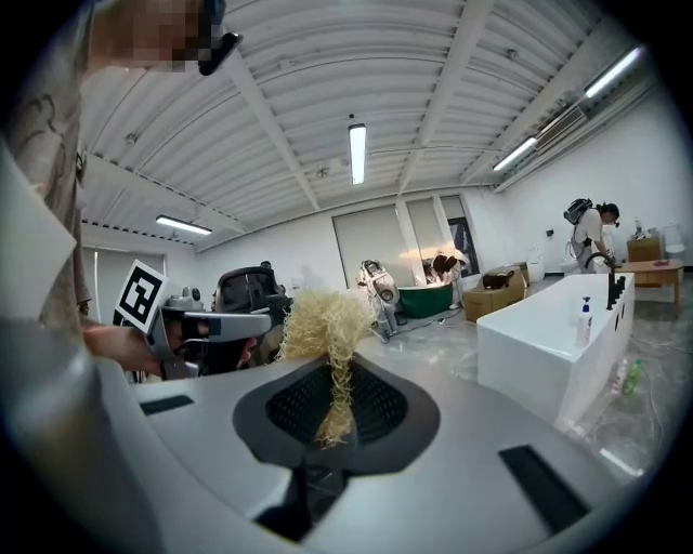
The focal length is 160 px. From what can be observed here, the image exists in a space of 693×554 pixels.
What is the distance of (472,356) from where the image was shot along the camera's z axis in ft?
4.25

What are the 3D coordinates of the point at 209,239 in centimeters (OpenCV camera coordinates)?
(-365.9, -90.6, 364.0)

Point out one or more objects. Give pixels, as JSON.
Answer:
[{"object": "scrubber", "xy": [324, 324]}]

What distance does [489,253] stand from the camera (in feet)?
10.58

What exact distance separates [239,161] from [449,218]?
4.50 metres

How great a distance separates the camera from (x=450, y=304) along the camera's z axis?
276.4cm

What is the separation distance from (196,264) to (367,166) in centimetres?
498.4

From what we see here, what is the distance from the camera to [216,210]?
2.62 m

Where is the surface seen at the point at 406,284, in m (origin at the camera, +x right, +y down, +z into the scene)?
(1.403, 0.249, 3.580)

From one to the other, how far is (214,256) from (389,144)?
4772 mm

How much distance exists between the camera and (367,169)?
105.82 inches

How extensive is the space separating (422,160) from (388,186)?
0.99 meters

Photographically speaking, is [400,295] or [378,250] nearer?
[400,295]

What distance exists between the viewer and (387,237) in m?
3.67

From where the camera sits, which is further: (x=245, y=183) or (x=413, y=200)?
(x=413, y=200)

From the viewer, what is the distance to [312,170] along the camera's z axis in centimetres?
241.4

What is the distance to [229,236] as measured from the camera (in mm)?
3614

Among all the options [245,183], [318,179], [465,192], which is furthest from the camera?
[465,192]
